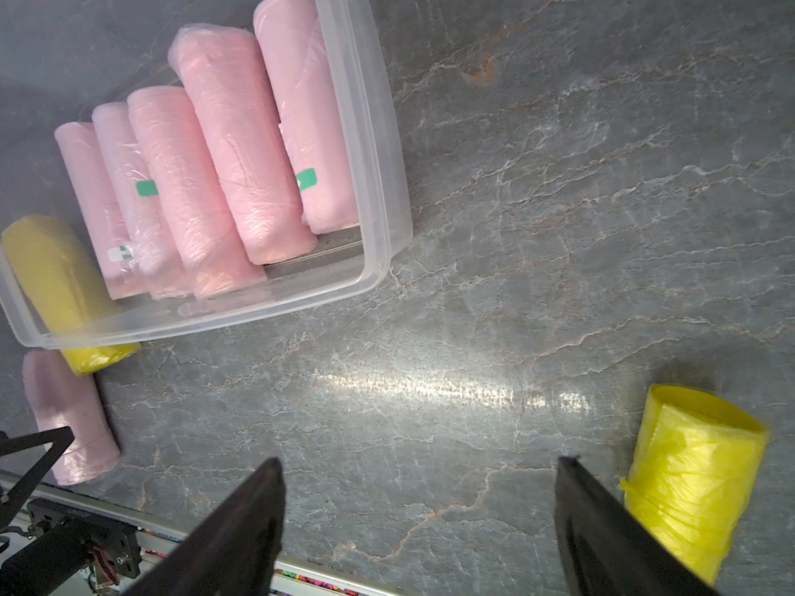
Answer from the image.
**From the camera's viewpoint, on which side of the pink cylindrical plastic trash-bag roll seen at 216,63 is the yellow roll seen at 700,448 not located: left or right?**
left

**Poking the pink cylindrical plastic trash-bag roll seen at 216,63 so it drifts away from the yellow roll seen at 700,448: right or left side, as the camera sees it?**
right

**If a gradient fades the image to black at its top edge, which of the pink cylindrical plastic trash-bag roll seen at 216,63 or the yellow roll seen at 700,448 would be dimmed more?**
the pink cylindrical plastic trash-bag roll

